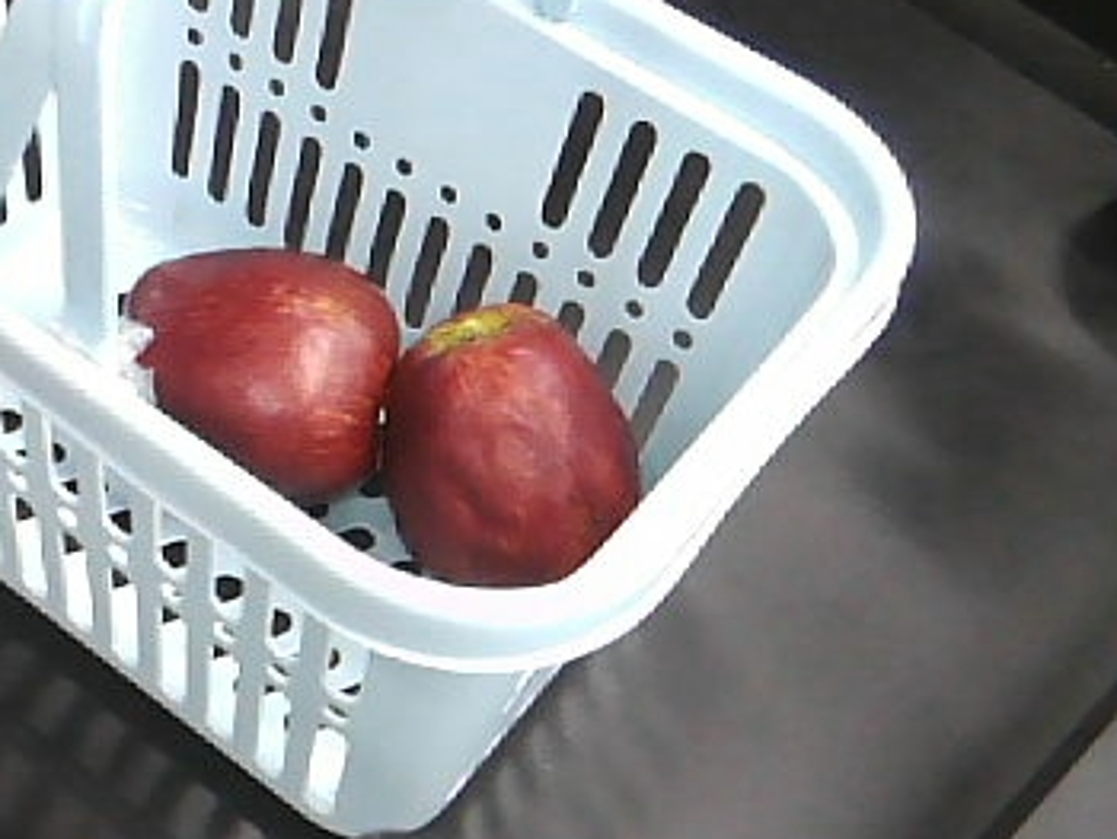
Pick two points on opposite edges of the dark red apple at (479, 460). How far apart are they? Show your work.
True size ≈ 6.7 cm
Edges: (394, 504), (611, 395)
Size in the image = sqrt((611 - 394)^2 + (504 - 395)^2) = 243 px
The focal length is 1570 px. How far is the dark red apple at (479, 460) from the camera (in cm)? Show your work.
Depth = focal length * true size / size in the image = 1570 * 6.7 / 243 = 43.3 cm
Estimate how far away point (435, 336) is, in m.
0.437
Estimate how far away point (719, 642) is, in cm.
47.9
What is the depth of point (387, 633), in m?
0.297
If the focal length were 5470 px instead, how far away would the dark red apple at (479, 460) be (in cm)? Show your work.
Depth = focal length * true size / size in the image = 5470 * 6.7 / 243 = 150.8 cm
